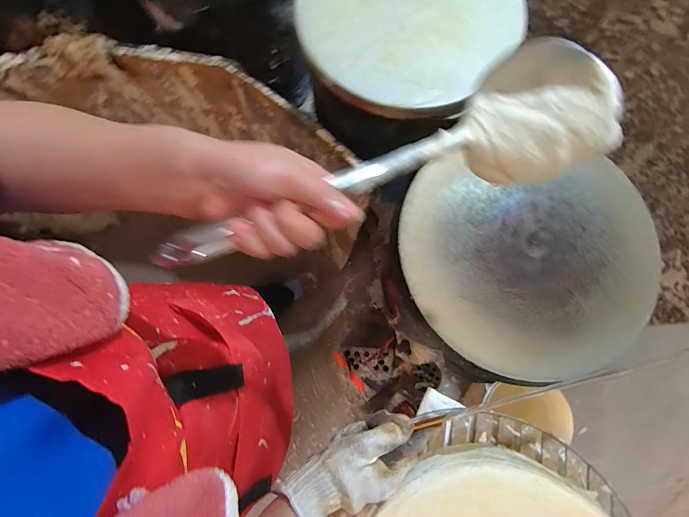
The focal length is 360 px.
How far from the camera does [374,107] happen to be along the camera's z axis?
0.590 meters

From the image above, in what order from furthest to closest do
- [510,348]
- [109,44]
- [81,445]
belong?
[109,44] > [510,348] > [81,445]

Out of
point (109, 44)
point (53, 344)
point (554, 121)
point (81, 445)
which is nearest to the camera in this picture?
point (53, 344)

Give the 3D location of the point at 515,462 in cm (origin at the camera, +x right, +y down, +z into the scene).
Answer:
(21.1, 25.2, 44.0)

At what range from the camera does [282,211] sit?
233 millimetres

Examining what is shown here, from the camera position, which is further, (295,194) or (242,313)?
(242,313)

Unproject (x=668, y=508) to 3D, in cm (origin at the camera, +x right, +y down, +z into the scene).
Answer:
(117.0, 90.2, 128.7)

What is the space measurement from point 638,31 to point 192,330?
0.887m

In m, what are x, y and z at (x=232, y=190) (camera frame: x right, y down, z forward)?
(-0.073, -0.044, 0.232)

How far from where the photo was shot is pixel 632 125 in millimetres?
694

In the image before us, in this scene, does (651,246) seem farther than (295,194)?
Yes

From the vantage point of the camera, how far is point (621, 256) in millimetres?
521

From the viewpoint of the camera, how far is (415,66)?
0.572m

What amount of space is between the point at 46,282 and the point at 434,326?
430mm

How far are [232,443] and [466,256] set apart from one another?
1.334 feet

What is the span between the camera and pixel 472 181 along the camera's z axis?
0.538 m

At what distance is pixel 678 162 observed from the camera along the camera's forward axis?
65.6cm

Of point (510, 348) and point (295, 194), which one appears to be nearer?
point (295, 194)

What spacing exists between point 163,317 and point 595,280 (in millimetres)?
602

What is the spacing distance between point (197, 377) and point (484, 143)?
1.253 feet

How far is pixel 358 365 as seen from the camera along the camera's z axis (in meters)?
1.260

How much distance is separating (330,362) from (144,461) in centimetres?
114.9

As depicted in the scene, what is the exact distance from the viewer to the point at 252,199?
23.4 centimetres
